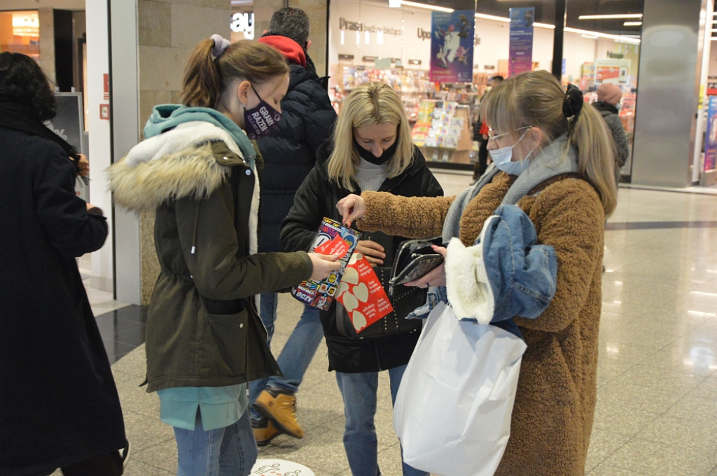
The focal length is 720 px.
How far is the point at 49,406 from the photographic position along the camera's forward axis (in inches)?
87.8

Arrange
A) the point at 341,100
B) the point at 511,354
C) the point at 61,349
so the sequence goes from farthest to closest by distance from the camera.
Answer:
the point at 341,100 > the point at 61,349 > the point at 511,354

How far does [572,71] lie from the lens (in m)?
14.3

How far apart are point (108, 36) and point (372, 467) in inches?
154

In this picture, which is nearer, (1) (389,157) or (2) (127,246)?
(1) (389,157)

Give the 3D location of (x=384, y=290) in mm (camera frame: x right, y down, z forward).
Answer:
(83, 168, 2291)

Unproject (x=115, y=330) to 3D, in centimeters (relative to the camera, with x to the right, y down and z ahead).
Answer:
(-164, 63, 487)

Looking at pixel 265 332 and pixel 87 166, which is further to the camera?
pixel 87 166

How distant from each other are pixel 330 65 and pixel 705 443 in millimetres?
8433

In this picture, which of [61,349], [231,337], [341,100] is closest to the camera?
[231,337]

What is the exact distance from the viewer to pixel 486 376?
1.60 metres

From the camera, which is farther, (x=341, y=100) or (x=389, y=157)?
(x=341, y=100)

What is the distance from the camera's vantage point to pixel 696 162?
46.3 ft

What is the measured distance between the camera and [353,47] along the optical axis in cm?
1119

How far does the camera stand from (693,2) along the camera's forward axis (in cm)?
1330

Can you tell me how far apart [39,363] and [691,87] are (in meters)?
13.7

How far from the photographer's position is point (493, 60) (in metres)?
12.7

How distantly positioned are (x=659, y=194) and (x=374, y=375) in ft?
39.3

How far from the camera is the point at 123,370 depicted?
4.13m

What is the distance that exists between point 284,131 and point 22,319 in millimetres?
1699

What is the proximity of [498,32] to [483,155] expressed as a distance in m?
2.12

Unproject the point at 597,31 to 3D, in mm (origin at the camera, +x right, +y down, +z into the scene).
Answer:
(4678, -4034, 14117)

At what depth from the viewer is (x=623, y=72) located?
1432 centimetres
